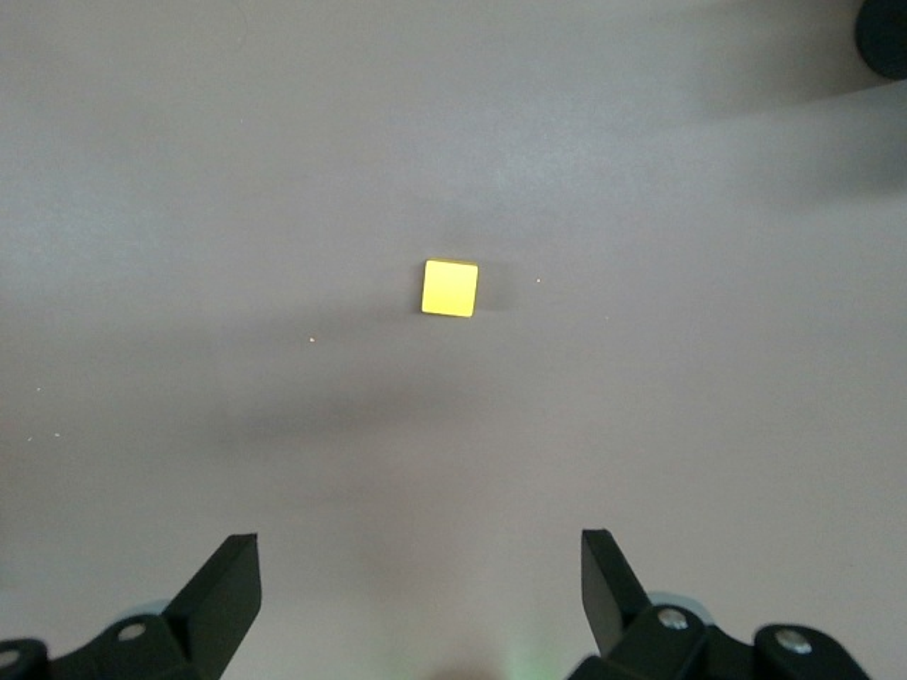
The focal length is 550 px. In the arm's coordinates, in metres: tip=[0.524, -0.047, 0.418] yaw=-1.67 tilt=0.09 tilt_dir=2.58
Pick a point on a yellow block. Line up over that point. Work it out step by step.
Yellow block: at (448, 289)
Going straight down, the gripper lands at: (458, 320)
Gap right in the image: about -0.008 m
Gap up in the image: about 0.037 m
Image right, in the arm's axes = (cos(yaw), sin(yaw)) = (cos(-1.67), sin(-1.67)) = (-0.099, -0.995)
Image up, in the arm's axes = (-sin(yaw), cos(yaw)) = (0.995, -0.099)
Move = gap right * image right + gap up * image up = -0.008 * (-0.099, -0.995) + 0.037 * (0.995, -0.099) = (0.038, 0.004) m
Goal = tip + move = (0.524, -0.047) + (0.038, 0.004) = (0.562, -0.043) m
Distance to move = sqrt(0.038^2 + 0.004^2) = 0.038 m
Lined up before moving (within 0.02 m)? 0.038 >= 0.02, so no
